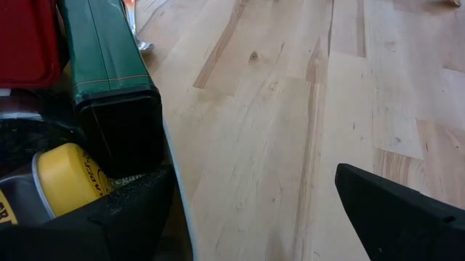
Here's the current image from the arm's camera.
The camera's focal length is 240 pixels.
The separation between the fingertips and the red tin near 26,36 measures 10.6cm.
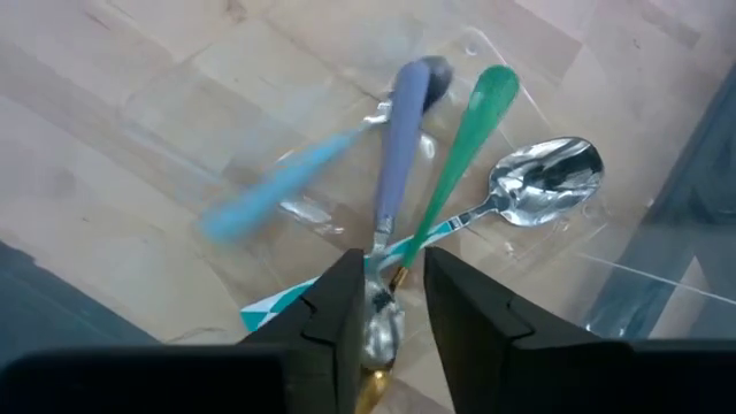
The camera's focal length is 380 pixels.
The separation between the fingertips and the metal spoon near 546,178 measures 14.5cm.
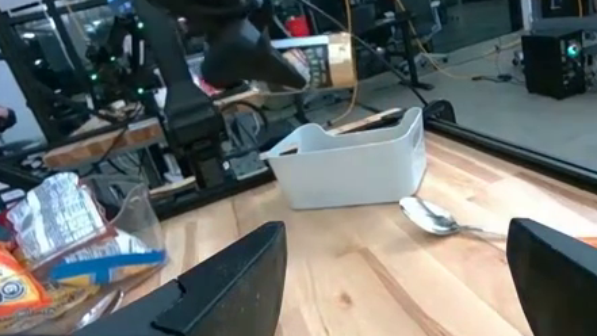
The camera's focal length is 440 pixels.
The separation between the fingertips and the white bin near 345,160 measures 42.0cm.
